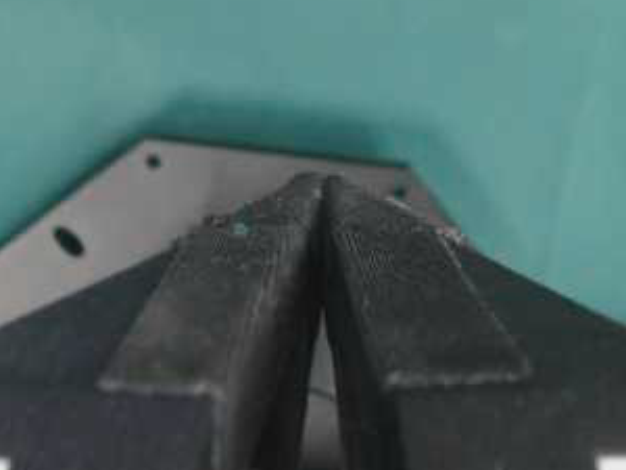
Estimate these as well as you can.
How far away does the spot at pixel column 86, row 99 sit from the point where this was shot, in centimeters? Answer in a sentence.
From the viewpoint of this photo, the spot at pixel column 86, row 99 is 44 centimeters away.
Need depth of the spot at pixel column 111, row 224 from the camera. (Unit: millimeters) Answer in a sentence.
The camera is separated from the spot at pixel column 111, row 224 by 448 millimeters.
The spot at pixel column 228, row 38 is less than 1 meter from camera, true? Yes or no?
Yes
